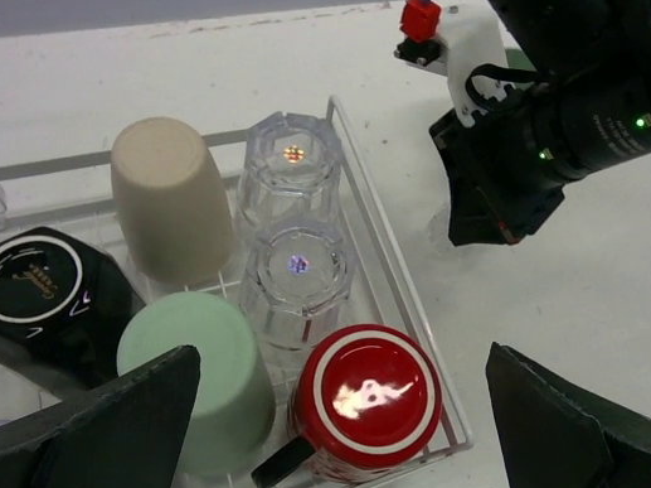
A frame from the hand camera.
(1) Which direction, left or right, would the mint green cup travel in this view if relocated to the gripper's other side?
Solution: Right.
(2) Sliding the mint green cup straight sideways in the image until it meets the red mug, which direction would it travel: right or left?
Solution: Right.
